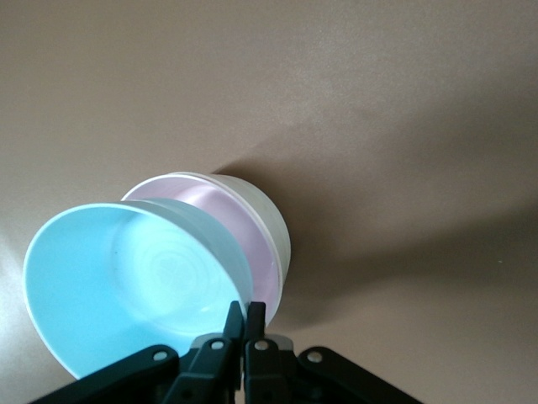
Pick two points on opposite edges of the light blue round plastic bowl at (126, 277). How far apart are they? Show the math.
Physical size ~ 10.7 cm
Edge pixels: (26, 304), (243, 254)
Apparent size = sqrt((243 - 26)**2 + (304 - 254)**2) = 223 px
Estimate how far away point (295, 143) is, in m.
0.21
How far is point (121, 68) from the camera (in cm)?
25.2
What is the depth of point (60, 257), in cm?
16.4
